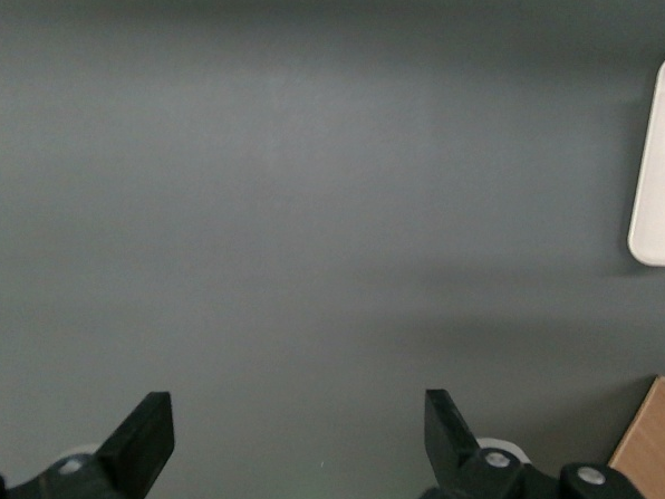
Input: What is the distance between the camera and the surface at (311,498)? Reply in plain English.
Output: Maybe 0.704 m.
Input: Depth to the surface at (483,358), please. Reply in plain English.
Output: Somewhere near 0.624 m.
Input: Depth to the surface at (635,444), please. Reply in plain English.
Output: About 0.585 m from the camera.
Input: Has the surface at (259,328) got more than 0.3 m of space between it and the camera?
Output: yes
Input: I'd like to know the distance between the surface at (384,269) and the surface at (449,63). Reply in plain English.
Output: It's about 0.284 m.
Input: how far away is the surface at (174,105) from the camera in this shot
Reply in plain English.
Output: Estimated at 0.606 m.
